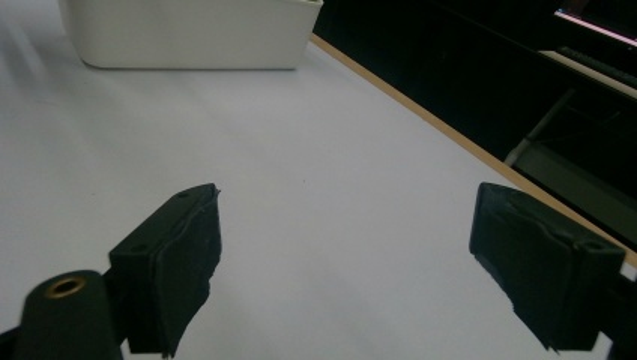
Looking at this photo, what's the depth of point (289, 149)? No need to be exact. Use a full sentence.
Point (289, 149) is at a depth of 12 inches.

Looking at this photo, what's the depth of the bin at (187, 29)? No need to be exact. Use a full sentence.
The bin at (187, 29) is at a depth of 13 inches.

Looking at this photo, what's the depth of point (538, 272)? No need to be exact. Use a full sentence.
Point (538, 272) is at a depth of 3 inches.

